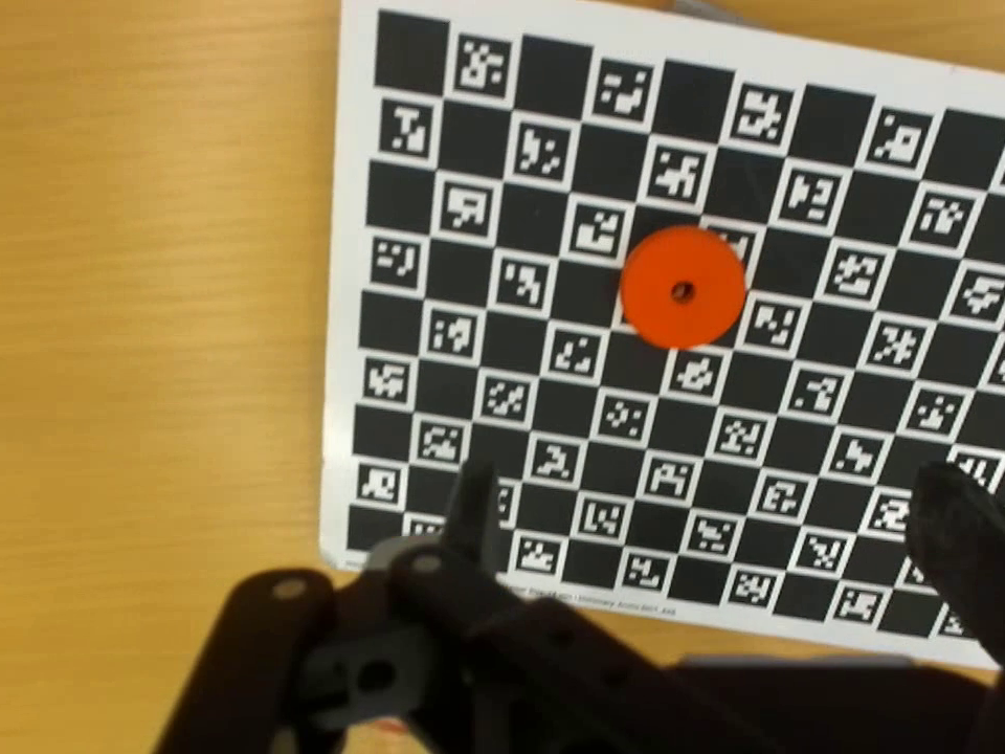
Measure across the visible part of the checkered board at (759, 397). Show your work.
True span ≈ 20.1 cm
Endpoints: (725, 626), (814, 42)
Span in pixels = √((814 − 725)² + (626 − 42)²) = 591 px
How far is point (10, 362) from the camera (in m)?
0.269
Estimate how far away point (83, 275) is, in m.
0.258
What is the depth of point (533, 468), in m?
0.268
